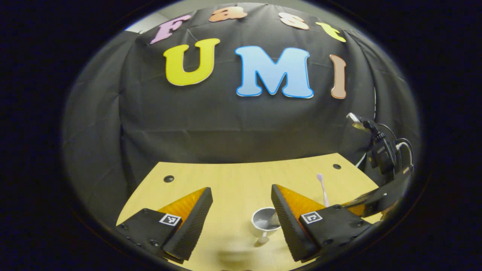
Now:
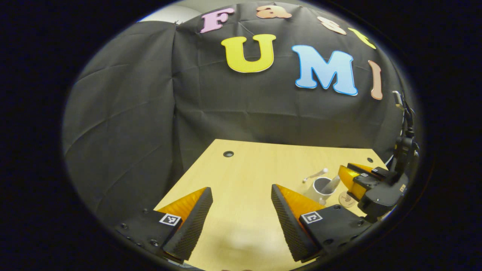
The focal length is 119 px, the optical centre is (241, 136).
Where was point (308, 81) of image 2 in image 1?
[252, 87]
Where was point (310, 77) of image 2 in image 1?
[254, 83]
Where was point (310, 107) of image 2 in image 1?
[256, 119]
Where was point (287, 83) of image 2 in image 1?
[228, 93]
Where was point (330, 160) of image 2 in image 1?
[284, 173]
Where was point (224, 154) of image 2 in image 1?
[165, 179]
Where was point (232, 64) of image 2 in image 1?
[170, 77]
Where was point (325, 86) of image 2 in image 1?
[272, 91]
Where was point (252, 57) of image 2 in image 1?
[191, 66]
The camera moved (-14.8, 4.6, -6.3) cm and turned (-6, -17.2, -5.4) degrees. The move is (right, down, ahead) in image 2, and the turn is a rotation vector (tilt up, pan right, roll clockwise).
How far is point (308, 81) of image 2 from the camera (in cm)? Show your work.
Same point in image 1: (252, 87)
Lens distortion: too large to triangulate
Depth ≈ 53.4 cm
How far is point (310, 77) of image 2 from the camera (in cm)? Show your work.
Same point in image 1: (254, 83)
Lens distortion: too large to triangulate
Depth ≈ 52.0 cm
